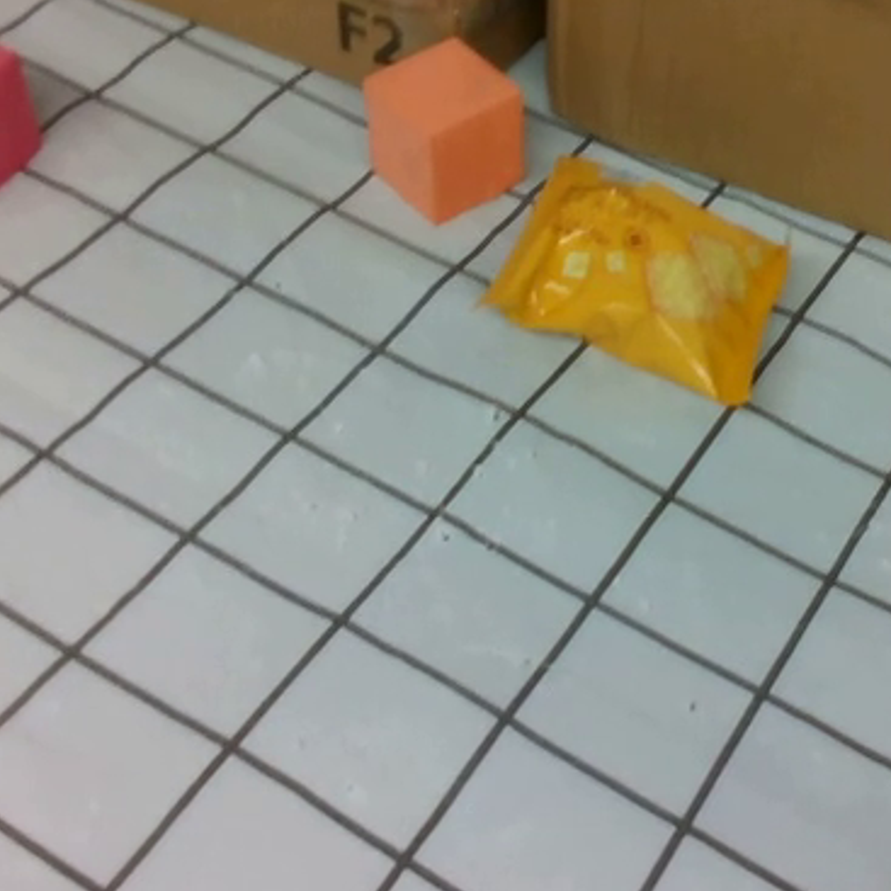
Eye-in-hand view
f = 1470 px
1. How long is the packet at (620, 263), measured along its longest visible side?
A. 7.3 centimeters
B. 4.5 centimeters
A.
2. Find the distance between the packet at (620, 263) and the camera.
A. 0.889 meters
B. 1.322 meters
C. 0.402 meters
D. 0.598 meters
C.
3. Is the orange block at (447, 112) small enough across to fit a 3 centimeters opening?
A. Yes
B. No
B.
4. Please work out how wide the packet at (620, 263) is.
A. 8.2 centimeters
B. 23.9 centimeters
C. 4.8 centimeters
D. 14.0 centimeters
C.
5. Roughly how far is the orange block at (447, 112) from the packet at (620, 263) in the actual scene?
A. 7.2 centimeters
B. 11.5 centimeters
A.
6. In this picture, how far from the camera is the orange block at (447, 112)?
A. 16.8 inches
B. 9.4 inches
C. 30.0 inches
A.
